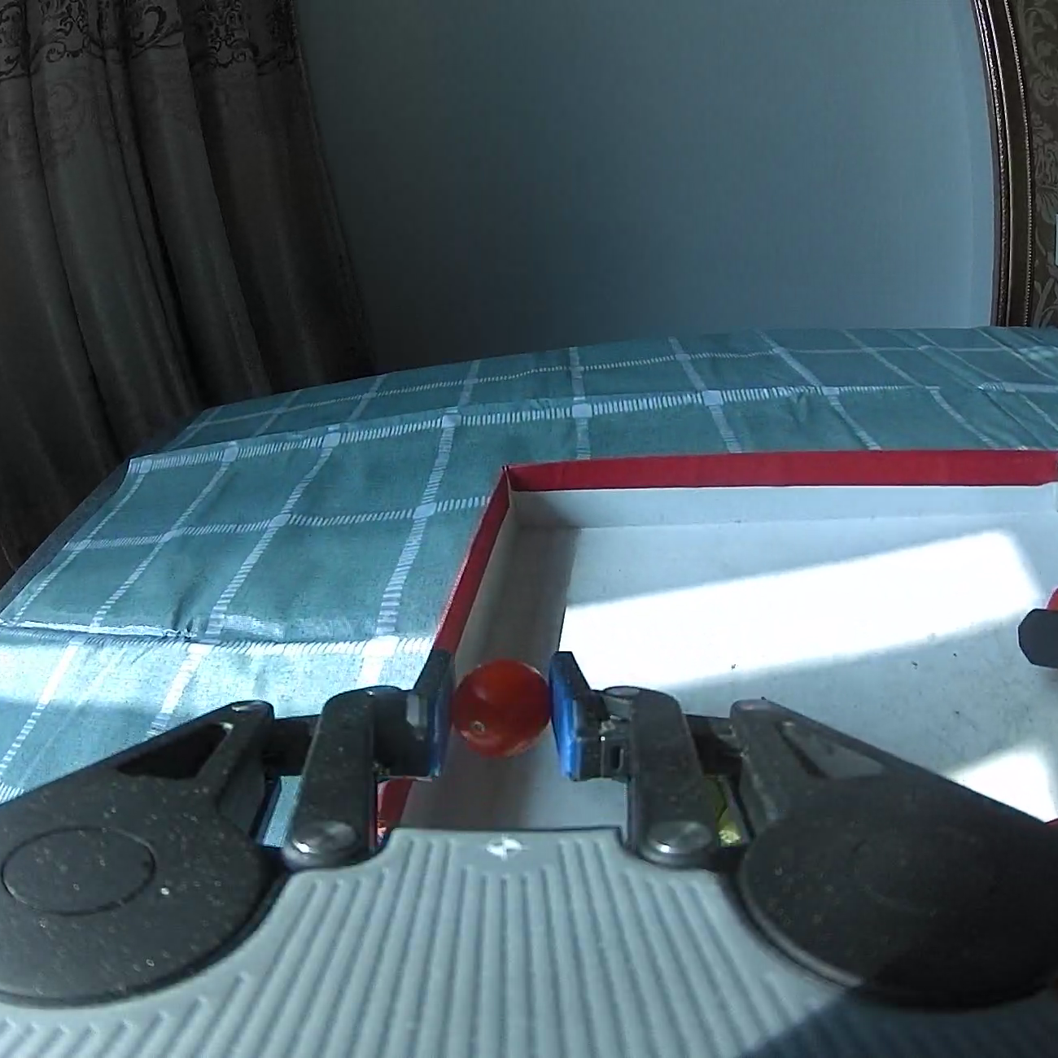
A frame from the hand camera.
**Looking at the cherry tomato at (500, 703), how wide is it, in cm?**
2.3cm

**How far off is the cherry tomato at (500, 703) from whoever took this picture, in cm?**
13.4cm

